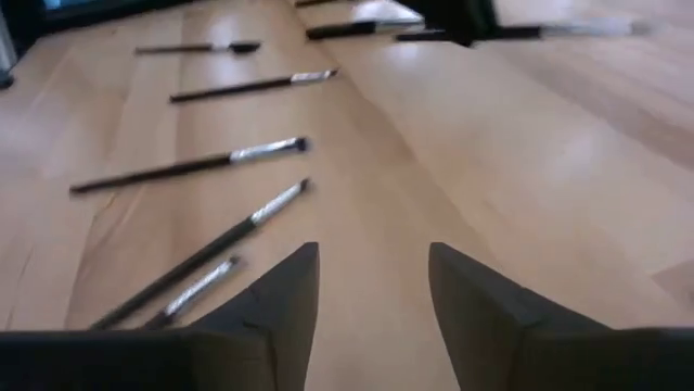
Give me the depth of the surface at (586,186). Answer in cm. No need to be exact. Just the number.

17

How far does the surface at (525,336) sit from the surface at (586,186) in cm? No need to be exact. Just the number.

14

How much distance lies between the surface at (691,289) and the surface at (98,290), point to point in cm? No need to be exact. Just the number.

24

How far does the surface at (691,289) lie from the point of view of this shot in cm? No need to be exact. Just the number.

13

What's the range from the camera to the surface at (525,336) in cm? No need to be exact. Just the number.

6

